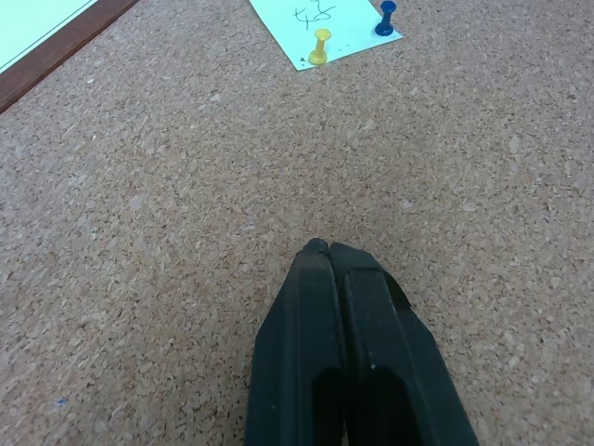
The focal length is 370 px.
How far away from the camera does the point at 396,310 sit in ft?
0.23

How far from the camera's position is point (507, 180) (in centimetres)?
11.7

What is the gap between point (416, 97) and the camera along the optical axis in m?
0.14

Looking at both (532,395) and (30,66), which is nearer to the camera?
(532,395)

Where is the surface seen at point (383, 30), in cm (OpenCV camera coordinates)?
(3.8, -8.6, 15.9)

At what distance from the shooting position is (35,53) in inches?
6.50

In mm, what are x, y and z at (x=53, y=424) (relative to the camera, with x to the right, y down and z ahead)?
(-60, 49, 88)

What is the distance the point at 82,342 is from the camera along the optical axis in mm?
98

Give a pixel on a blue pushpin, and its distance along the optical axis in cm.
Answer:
(384, 19), 15.5 cm

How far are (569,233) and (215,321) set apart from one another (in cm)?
10.6

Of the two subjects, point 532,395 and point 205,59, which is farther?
point 205,59

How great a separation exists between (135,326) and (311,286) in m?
0.06

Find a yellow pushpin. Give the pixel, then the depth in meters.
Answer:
(319, 48), 0.148 meters

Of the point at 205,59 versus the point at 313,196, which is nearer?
the point at 313,196

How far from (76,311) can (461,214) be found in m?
0.12

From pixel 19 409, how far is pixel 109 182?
0.07 m

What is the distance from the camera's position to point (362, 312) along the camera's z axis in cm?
6.6

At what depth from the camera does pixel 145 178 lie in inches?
4.96

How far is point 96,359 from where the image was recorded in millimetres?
96
